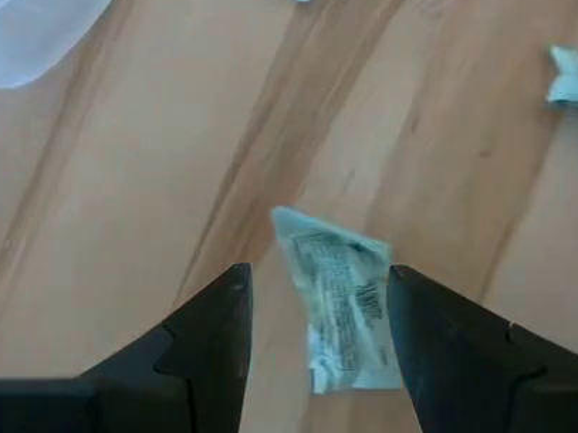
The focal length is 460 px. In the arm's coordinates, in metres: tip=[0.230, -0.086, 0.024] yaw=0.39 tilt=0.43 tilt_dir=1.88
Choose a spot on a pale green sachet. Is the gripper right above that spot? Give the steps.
Pale green sachet: pixel (337, 259)
Going straight down, the gripper lands at: (312, 276)
Offset right in the picture ~ 0.006 m
Offset up in the picture ~ 0.005 m
Picture right, in the arm's axes = (cos(yaw), sin(yaw)) = (cos(0.39), sin(0.39)) = (0.925, 0.380)
Picture up, in the arm's axes = (-sin(yaw), cos(yaw)) = (-0.380, 0.925)
Move = offset right * picture right + offset up * picture up = 0.006 * (0.925, 0.380) + 0.005 * (-0.380, 0.925) = (0.004, 0.007) m
New position = tip + move = (0.230, -0.086) + (0.004, 0.007) = (0.234, -0.079) m
Length of the move = sqrt(0.004**2 + 0.007**2) = 0.008 m
Lined up (within 0.02 m)? 0.008 < 0.02, so yes
